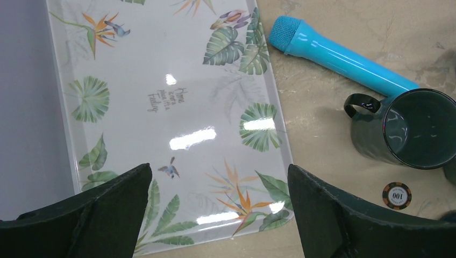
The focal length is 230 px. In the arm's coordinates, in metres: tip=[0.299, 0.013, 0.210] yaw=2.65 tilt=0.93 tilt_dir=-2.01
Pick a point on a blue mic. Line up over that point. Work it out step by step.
Blue mic: at (339, 56)
Spot straight below the gripper: (233, 158)
Gap right in the picture ≈ 0.143 m
Gap up in the picture ≈ 0.139 m
Picture right, in the arm's axes = (cos(yaw), sin(yaw)) = (cos(2.65), sin(2.65)) = (-0.882, 0.472)
Picture up, in the arm's axes = (-sin(yaw), cos(yaw)) = (-0.472, -0.882)
Move = gap right * picture right + gap up * picture up = 0.143 * (-0.882, 0.472) + 0.139 * (-0.472, -0.882) = (-0.192, -0.055) m
Goal = tip + move = (0.299, 0.013) + (-0.192, -0.055) = (0.107, -0.042) m
Distance to move = sqrt((-0.192)^2 + (-0.055)^2) = 0.200 m
Lined up before the move (within 0.02 m)? 0.200 >= 0.02, so no
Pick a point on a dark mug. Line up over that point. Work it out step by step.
Dark mug: at (408, 129)
Spot straight below the gripper: (233, 158)
Gap right in the picture ≈ 0.247 m
Gap up in the picture ≈ 0.043 m
Picture right, in the arm's axes = (cos(yaw), sin(yaw)) = (cos(2.65), sin(2.65)) = (-0.882, 0.472)
Picture up, in the arm's axes = (-sin(yaw), cos(yaw)) = (-0.472, -0.882)
Move = gap right * picture right + gap up * picture up = 0.247 * (-0.882, 0.472) + 0.043 * (-0.472, -0.882) = (-0.238, 0.079) m
Goal = tip + move = (0.299, 0.013) + (-0.238, 0.079) = (0.061, 0.092) m
Distance to move = sqrt((-0.238)^2 + 0.079^2) = 0.251 m
Lined up before the move (within 0.02 m)? 0.251 >= 0.02, so no
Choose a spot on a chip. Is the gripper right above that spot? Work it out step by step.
Chip: at (397, 195)
Spot straight below the gripper: (233, 158)
Gap right in the picture ≈ 0.238 m
Gap up in the picture ≈ -0.052 m
Picture right, in the arm's axes = (cos(yaw), sin(yaw)) = (cos(2.65), sin(2.65)) = (-0.882, 0.472)
Picture up, in the arm's axes = (-sin(yaw), cos(yaw)) = (-0.472, -0.882)
Move = gap right * picture right + gap up * picture up = 0.238 * (-0.882, 0.472) + (-0.052) * (-0.472, -0.882) = (-0.185, 0.158) m
Goal = tip + move = (0.299, 0.013) + (-0.185, 0.158) = (0.114, 0.171) m
Distance to move = sqrt((-0.185)^2 + 0.158^2) = 0.243 m
Lined up (within 0.02 m)? 0.243 >= 0.02, so no
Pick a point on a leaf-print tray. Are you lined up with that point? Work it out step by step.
Leaf-print tray: at (161, 107)
Spot straight below the gripper: (233, 158)
Gap right in the picture ≈ -0.107 m
Gap up in the picture ≈ 0.074 m
Picture right, in the arm's axes = (cos(yaw), sin(yaw)) = (cos(2.65), sin(2.65)) = (-0.882, 0.472)
Picture up, in the arm's axes = (-sin(yaw), cos(yaw)) = (-0.472, -0.882)
Move = gap right * picture right + gap up * picture up = -0.107 * (-0.882, 0.472) + 0.074 * (-0.472, -0.882) = (0.059, -0.116) m
Goal = tip + move = (0.299, 0.013) + (0.059, -0.116) = (0.358, -0.103) m
Distance to move = sqrt(0.059^2 + (-0.116)^2) = 0.130 m
Lined up (within 0.02 m)? 0.130 >= 0.02, so no
